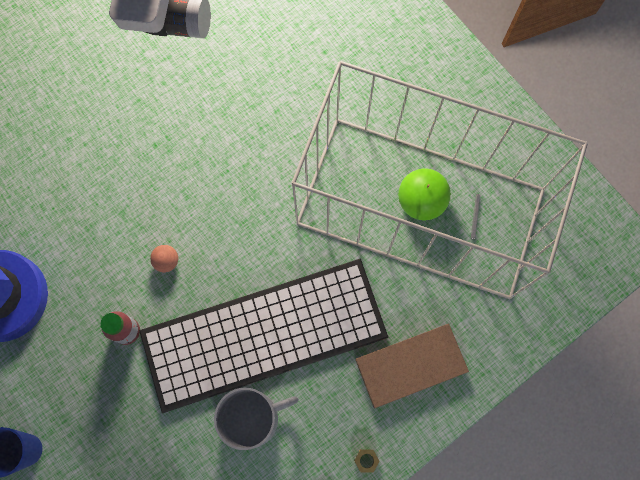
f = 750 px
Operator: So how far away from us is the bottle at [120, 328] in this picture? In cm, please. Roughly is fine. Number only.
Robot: 108
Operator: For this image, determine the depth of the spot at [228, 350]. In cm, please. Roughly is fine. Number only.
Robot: 114
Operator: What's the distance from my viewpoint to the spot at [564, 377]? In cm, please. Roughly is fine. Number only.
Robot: 190
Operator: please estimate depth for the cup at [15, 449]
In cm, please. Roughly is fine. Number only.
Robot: 111
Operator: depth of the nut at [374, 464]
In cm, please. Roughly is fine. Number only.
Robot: 110
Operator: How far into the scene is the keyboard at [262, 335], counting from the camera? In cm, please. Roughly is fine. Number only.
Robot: 114
